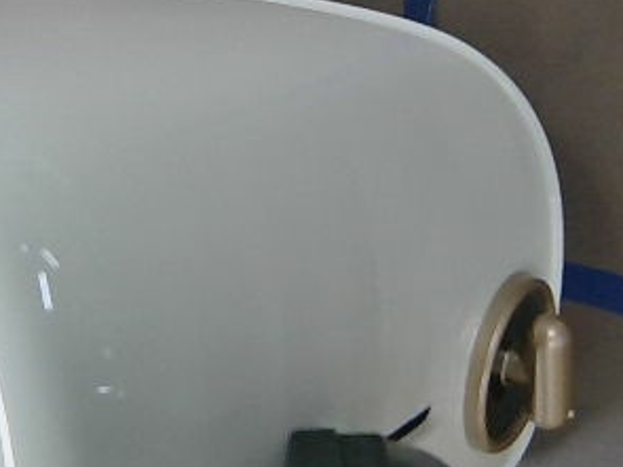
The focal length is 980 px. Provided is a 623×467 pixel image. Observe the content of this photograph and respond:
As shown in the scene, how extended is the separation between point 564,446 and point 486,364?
0.254 feet

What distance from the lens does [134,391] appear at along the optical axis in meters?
0.135

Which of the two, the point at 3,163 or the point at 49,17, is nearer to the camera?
the point at 3,163

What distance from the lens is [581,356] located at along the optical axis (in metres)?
0.258

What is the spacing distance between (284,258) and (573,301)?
122 millimetres

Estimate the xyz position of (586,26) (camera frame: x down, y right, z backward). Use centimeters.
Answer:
(-5.0, 6.6, -23.5)

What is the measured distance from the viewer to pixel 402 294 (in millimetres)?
181

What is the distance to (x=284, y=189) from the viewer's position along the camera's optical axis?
0.160m

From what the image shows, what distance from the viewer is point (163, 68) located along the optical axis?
6.52 inches

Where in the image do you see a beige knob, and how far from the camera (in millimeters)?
(526, 372), 212 millimeters

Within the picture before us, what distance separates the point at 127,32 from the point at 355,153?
49 millimetres

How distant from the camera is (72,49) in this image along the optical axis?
0.547ft

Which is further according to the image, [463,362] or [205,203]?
[463,362]

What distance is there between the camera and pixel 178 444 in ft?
0.462

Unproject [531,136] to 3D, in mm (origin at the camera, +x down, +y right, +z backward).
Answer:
(-22, 50, -225)

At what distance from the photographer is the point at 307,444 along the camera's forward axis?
15.5 cm

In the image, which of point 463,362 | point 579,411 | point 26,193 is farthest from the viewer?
point 579,411

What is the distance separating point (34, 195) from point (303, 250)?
0.152 ft
